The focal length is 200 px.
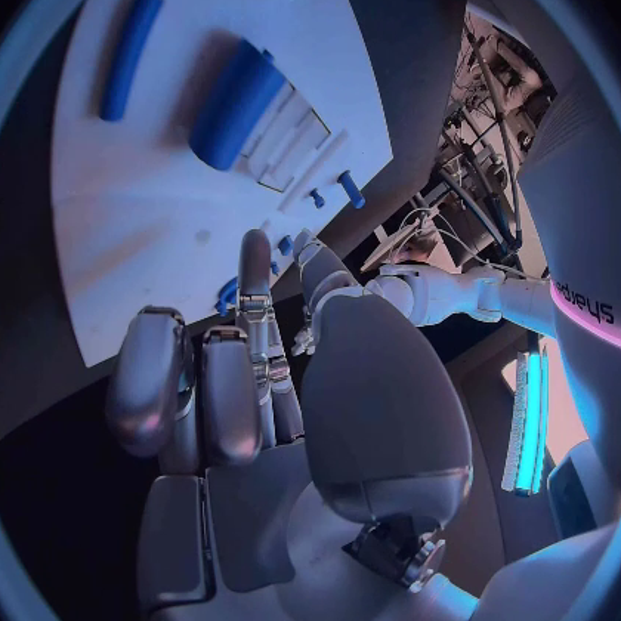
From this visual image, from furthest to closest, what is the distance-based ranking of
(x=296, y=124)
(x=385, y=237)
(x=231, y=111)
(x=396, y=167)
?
1. (x=385, y=237)
2. (x=396, y=167)
3. (x=296, y=124)
4. (x=231, y=111)

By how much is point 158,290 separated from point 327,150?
0.744ft

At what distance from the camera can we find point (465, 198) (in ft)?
1.733

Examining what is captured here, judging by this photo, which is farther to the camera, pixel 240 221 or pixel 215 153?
pixel 240 221

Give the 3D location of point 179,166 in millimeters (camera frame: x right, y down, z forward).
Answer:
(-91, -83, 110)

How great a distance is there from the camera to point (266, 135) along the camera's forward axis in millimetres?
125

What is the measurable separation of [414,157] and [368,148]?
0.669ft

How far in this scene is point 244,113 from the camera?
8.5 centimetres

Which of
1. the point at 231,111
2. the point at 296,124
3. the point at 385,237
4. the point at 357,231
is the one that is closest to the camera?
the point at 231,111

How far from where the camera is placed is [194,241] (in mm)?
181

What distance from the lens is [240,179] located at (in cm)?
16.1

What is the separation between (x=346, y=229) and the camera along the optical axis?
50.4 cm

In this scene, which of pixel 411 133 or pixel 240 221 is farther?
pixel 411 133

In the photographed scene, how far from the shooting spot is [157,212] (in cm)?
12.1

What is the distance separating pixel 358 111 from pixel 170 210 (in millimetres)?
195

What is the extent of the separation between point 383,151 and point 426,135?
0.128 metres

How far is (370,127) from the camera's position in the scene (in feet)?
0.657

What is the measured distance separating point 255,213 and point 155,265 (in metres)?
0.117

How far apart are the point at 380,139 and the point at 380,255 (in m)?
1.456

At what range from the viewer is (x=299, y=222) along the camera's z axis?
296mm

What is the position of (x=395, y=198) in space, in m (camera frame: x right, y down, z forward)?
(0.250, -0.266, 0.526)

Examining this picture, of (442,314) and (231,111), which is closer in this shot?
(231,111)

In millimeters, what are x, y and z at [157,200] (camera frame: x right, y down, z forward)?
(-113, -68, 114)
